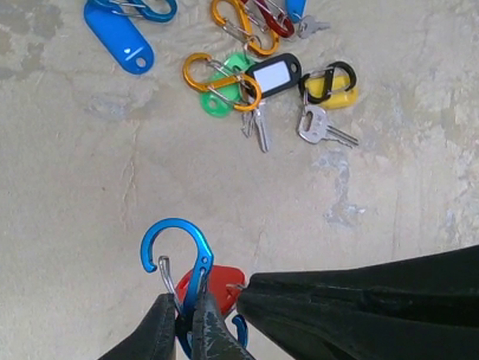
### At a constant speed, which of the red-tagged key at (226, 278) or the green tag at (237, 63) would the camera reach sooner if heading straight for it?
The red-tagged key

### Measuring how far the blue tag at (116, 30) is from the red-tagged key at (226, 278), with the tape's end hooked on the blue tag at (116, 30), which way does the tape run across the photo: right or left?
Right

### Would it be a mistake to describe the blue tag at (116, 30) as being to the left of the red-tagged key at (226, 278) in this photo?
No

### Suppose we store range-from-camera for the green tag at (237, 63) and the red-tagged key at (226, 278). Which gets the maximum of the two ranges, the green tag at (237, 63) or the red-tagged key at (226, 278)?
The green tag

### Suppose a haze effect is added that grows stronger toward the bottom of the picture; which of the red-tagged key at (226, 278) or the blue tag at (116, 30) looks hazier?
The red-tagged key

